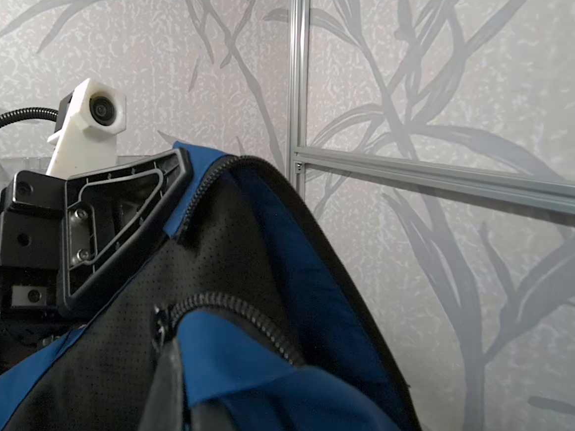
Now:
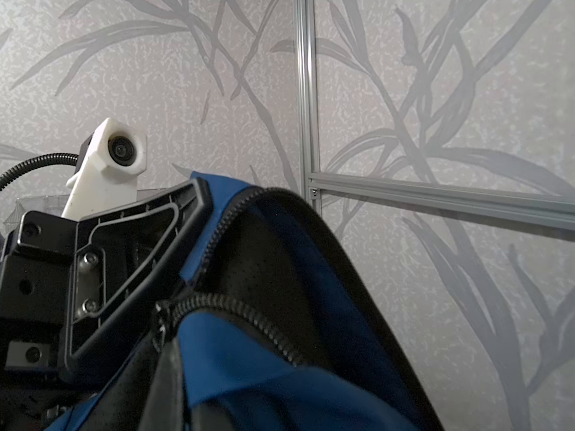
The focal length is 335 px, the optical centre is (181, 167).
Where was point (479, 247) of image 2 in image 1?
[452, 223]
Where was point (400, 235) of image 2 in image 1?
[379, 210]
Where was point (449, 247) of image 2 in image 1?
[424, 222]
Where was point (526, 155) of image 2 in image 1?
[506, 135]
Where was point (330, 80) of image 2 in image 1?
[322, 52]
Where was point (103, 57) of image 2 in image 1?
[89, 14]
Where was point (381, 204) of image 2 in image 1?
[363, 180]
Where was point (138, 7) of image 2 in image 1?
out of view
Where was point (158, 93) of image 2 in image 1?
[146, 57]
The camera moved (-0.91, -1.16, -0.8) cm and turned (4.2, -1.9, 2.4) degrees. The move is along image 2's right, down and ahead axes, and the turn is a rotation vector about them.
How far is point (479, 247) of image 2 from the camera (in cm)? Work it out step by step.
In image 1: (452, 223)
Lens distortion: small
Without the rotation = (452, 223) rotated by (-4.2, 1.9, -2.4) degrees = (478, 238)
Shift in y = 238 − 247 = -9 px, too small to triangulate
Depth by eye ≈ 48.9 cm
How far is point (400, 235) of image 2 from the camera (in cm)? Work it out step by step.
In image 1: (379, 210)
Lens distortion: small
Without the rotation = (379, 210) rotated by (-4.2, 1.9, -2.4) degrees = (399, 228)
Shift in y = 228 − 235 = -7 px, too small to triangulate
Depth by eye ≈ 60.8 cm
